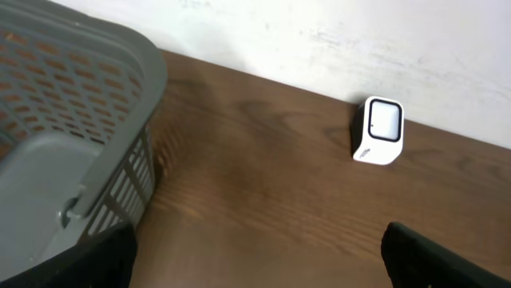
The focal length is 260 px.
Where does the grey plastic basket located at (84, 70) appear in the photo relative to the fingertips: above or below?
above

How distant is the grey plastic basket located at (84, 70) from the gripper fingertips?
roughly 0.332 m

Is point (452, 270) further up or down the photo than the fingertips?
down

